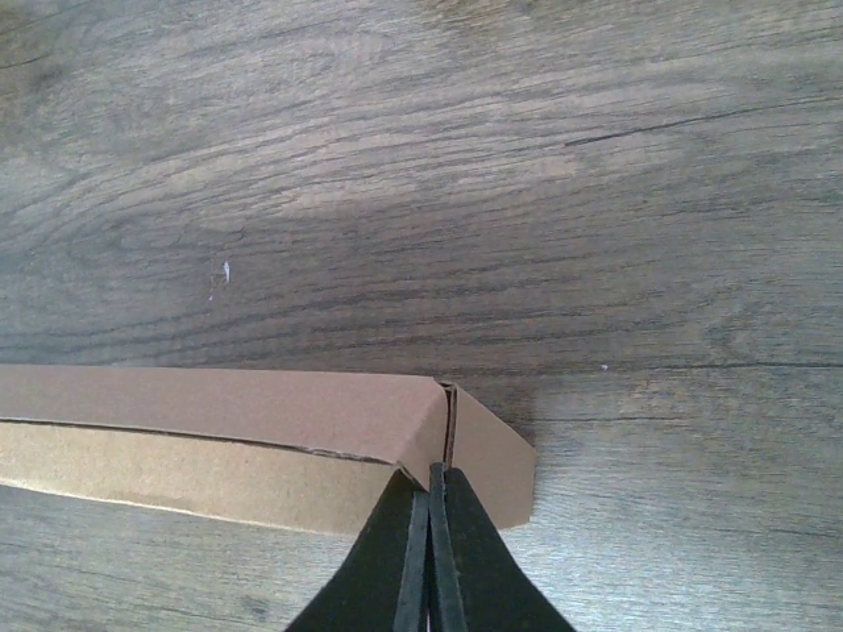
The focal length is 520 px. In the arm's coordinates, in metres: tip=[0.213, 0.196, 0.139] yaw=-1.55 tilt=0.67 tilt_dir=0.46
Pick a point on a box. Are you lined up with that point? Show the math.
Box: pixel (277, 448)
Where the gripper would land if it went straight down: (489, 466)
Offset right in the image ≈ -0.028 m
Offset up in the image ≈ 0.010 m
Image right, in the arm's axes = (cos(yaw), sin(yaw)) = (cos(-1.55), sin(-1.55)) = (0.021, -1.000)
Image up, in the arm's axes = (-sin(yaw), cos(yaw)) = (1.000, 0.021)
Move = offset right × image right + offset up × image up = -0.028 × (0.021, -1.000) + 0.010 × (1.000, 0.021) = (0.009, 0.028) m
New position = tip + move = (0.213, 0.196) + (0.009, 0.028) = (0.222, 0.224) m
Length of the move = √(0.009² + 0.028²) = 0.029 m
Lined up (within 0.02 m)? 0.029 ≥ 0.02, so no
